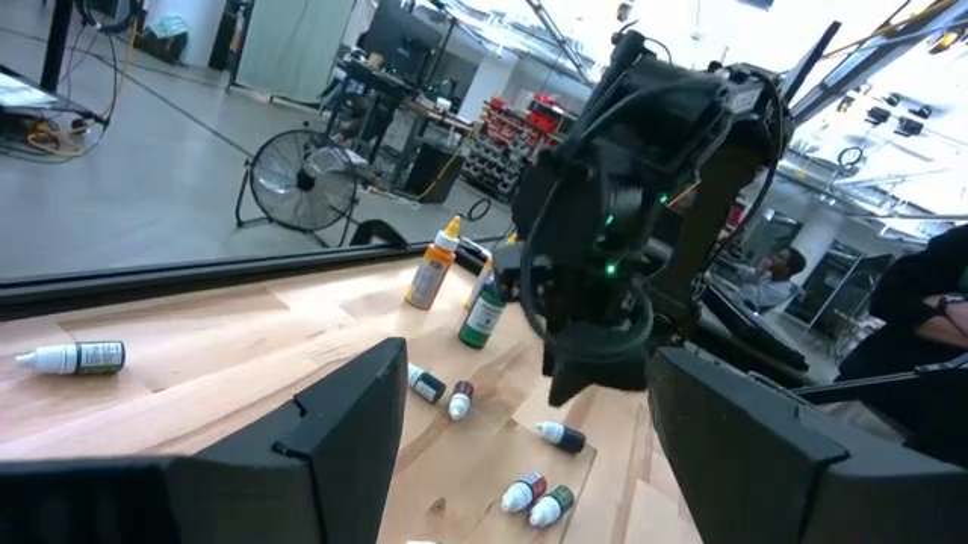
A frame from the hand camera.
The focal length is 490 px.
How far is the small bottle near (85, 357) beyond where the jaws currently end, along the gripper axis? roughly 16.6 centimetres
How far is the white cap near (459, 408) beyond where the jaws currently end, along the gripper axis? roughly 26.6 centimetres
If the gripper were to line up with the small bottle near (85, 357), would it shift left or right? left
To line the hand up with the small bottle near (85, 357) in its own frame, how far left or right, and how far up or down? left: 25.8 centimetres and down: 9.2 centimetres
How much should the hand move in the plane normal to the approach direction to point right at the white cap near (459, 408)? left: 3.7 centimetres and down: 19.8 centimetres
